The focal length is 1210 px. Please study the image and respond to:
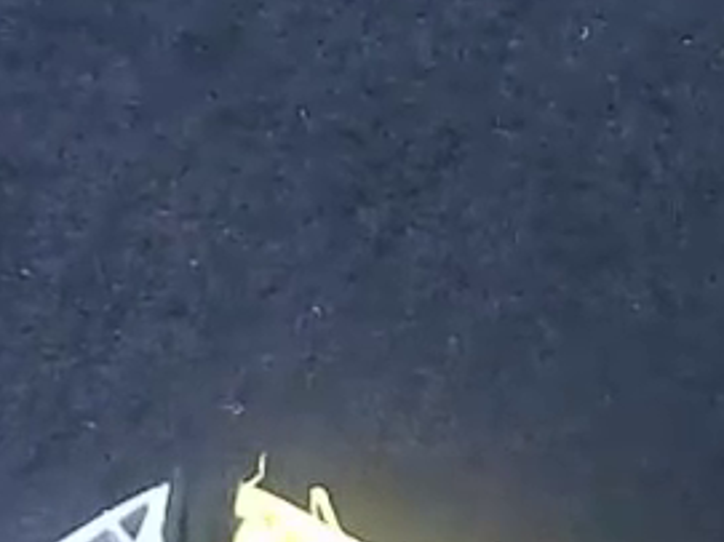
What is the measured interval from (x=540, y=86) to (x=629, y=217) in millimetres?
26

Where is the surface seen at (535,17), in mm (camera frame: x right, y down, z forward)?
(28, -41, 203)

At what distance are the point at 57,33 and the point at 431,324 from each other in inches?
2.79

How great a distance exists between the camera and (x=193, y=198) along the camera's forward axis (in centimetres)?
17.9

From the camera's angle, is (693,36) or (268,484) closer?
(268,484)

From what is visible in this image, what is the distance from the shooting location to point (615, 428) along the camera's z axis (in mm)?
178

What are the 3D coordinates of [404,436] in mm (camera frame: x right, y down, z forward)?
(6, 24, 172)

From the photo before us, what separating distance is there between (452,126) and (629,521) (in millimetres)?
66

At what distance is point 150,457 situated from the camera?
6.42 inches

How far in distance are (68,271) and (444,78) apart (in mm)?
67

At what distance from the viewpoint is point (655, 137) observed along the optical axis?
19.9 cm

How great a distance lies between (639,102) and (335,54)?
5.0 cm

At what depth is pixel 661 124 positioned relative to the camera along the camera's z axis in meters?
0.20

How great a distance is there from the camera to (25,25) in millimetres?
183

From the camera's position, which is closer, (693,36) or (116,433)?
(116,433)

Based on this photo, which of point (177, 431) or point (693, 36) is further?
point (693, 36)

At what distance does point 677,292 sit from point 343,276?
52 millimetres

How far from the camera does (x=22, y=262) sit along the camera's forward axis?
0.17 meters

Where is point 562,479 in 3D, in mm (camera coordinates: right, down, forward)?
(29, 30, 174)

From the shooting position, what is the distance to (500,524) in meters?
0.17

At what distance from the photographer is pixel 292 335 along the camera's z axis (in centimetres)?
17.4
